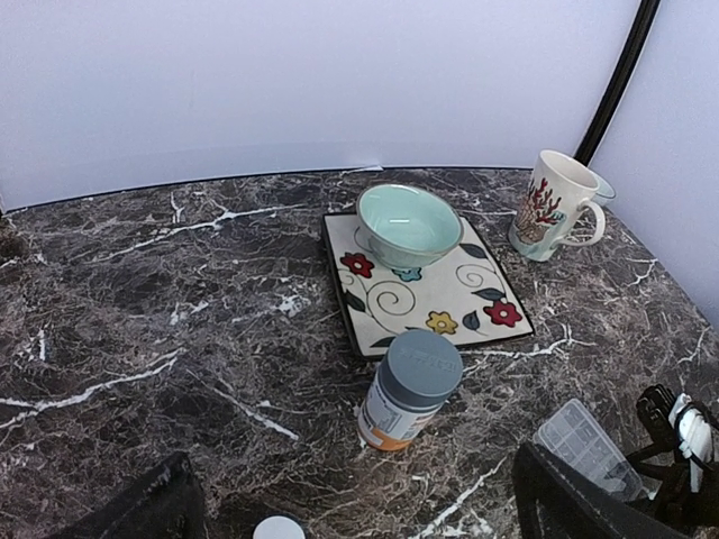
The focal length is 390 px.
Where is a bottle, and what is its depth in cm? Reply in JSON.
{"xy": [418, 375], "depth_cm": 23.0}
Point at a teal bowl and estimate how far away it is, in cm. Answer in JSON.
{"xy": [410, 227], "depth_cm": 44.6}
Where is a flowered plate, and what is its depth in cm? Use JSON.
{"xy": [461, 298], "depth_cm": 42.3}
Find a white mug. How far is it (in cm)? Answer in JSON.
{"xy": [563, 185], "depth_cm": 41.9}
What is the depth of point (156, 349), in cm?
32.4
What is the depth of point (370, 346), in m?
0.350
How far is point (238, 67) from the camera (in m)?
0.451
